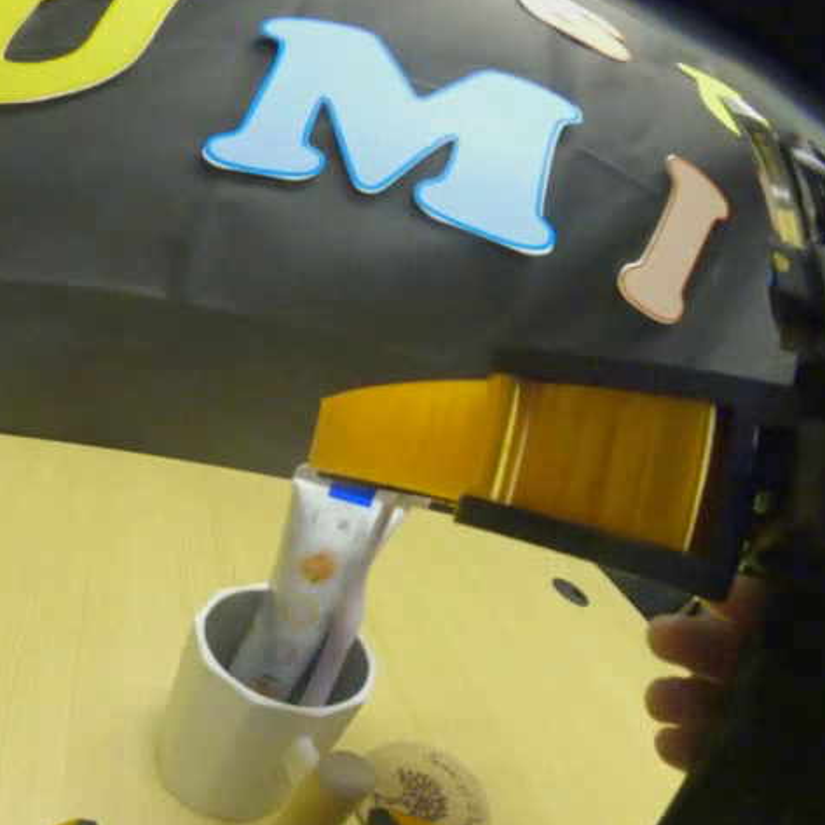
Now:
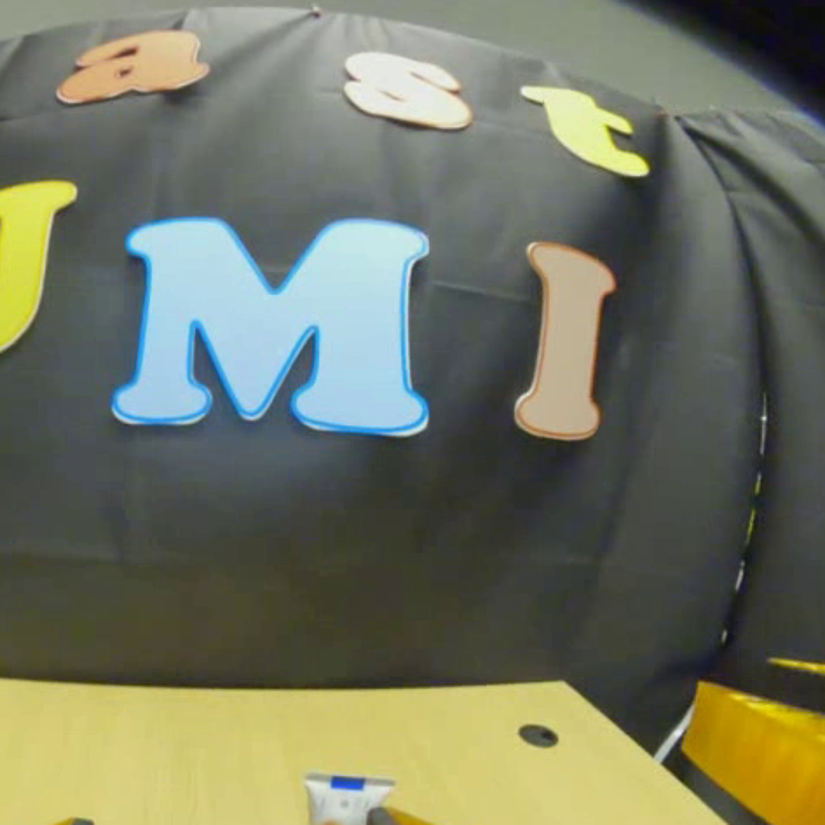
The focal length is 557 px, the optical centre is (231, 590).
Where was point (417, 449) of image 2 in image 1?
[532, 270]
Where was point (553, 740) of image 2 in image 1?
[582, 599]
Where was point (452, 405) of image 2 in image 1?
[574, 244]
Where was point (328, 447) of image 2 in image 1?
[444, 241]
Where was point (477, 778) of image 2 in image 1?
[521, 619]
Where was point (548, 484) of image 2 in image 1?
[623, 351]
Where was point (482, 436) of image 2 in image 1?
[581, 285]
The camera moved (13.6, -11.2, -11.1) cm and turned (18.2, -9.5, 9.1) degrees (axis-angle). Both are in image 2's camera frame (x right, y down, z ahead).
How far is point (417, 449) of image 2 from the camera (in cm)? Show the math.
In image 1: (532, 270)
Lens distortion: too large to triangulate
Estimated depth ≈ 66.6 cm
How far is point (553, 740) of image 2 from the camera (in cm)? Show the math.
In image 1: (582, 599)
Lens distortion: too large to triangulate
Estimated depth ≈ 66.1 cm
